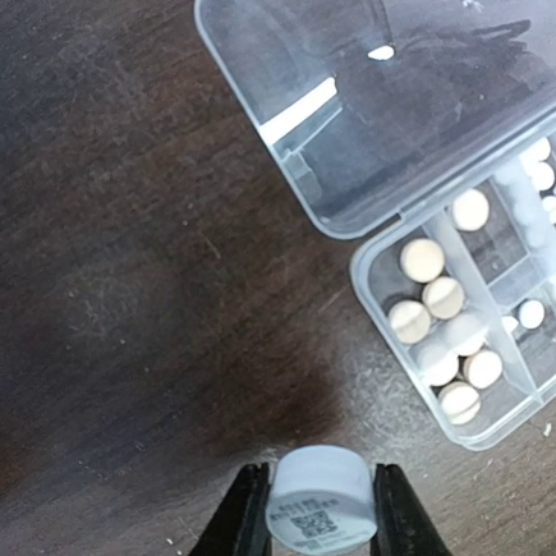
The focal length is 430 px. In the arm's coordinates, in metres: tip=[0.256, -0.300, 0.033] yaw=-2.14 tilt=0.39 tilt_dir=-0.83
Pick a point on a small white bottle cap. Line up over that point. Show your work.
Small white bottle cap: at (320, 513)
Going straight down, the gripper lands at: (319, 486)
Offset right in the picture ≈ -0.001 m
Offset up in the picture ≈ 0.004 m
Picture right, in the arm's axes = (cos(yaw), sin(yaw)) = (cos(-2.14), sin(-2.14)) = (-0.539, -0.842)
Picture up, in the arm's axes = (-sin(yaw), cos(yaw)) = (0.842, -0.539)
Move = offset right × picture right + offset up × picture up = -0.001 × (-0.539, -0.842) + 0.004 × (0.842, -0.539) = (0.004, -0.001) m
Goal = tip + move = (0.256, -0.300) + (0.004, -0.001) = (0.260, -0.301) m
Distance to move = √(0.004² + (-0.001)²) = 0.004 m
Lined up already (within 0.02 m)? 0.004 < 0.02, so yes
